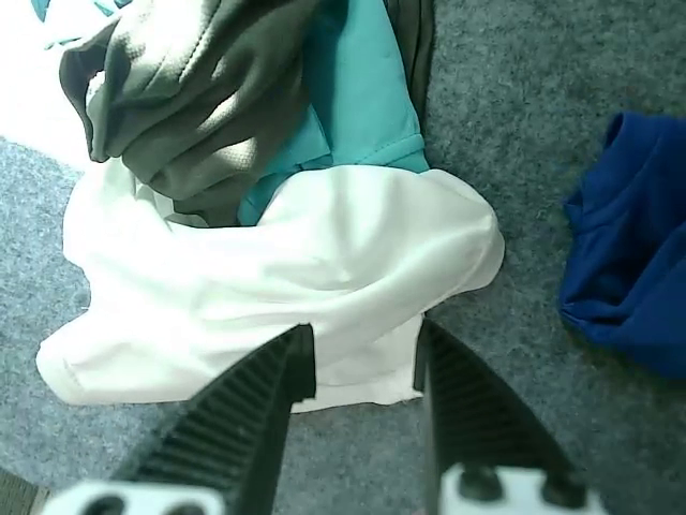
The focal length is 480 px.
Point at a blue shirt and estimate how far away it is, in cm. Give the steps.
Location: (632, 246)
Opposite edges: (622, 113), (622, 352)
Span in the image = 352 - 113 = 239 px
True span: about 11.1 cm
Distance = focal length * true span / span in the image = 480 * 11.1 / 239 = 22.3 cm
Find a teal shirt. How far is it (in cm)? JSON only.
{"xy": [360, 98], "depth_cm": 22.7}
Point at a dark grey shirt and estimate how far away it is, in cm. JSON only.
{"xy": [192, 76], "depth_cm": 16.9}
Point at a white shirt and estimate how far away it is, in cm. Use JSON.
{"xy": [267, 258], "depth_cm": 19.0}
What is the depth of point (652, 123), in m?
0.215
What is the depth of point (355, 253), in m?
0.199
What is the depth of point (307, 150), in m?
0.225
